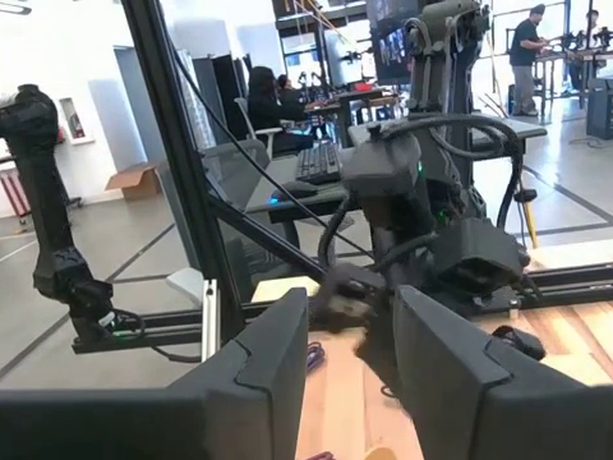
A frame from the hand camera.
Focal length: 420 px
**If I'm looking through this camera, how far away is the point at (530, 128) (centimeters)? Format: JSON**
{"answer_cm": 104.3}

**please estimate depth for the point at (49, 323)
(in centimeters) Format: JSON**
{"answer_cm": 264.1}

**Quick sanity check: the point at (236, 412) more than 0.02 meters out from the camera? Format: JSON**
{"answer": true}

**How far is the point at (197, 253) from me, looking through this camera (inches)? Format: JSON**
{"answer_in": 23.4}

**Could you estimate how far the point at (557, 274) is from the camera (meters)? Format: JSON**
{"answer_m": 0.611}

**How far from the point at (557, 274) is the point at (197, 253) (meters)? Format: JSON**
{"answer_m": 0.537}

